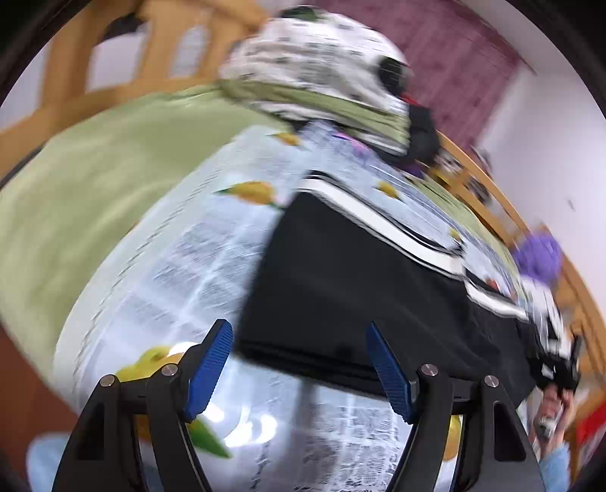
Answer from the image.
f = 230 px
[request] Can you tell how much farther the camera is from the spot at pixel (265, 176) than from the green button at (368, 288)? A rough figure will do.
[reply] I don't see any green button in this image.
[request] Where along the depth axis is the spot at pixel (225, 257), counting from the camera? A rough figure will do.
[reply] 18 centimeters
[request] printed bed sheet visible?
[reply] yes
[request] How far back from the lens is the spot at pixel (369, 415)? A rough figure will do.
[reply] 14 centimeters
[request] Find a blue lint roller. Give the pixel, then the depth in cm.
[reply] This photo doesn't show any blue lint roller.
